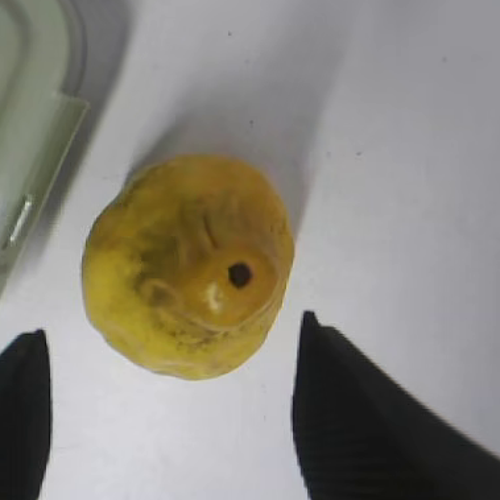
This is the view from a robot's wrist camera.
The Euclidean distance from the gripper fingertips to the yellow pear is 4.9 centimeters.
